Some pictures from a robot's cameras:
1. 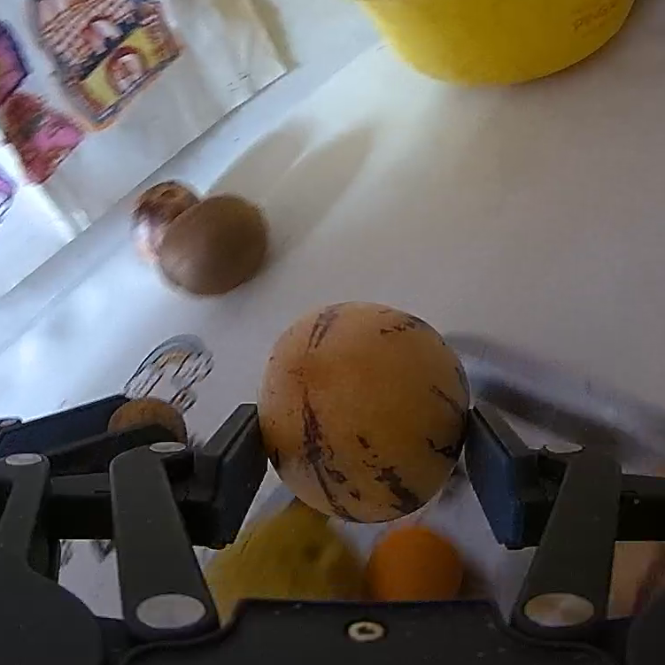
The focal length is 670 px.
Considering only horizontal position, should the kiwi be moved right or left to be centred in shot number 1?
Right
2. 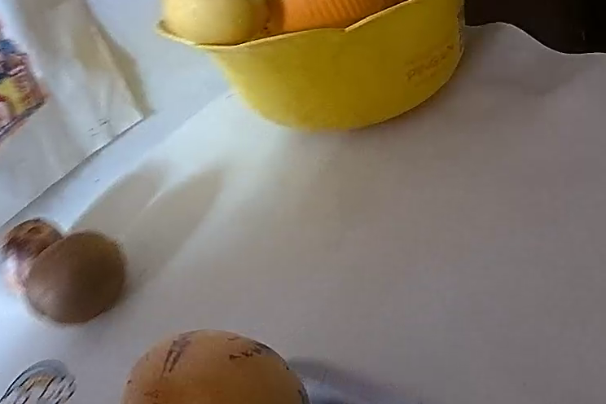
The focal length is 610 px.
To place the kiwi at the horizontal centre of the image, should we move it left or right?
Right
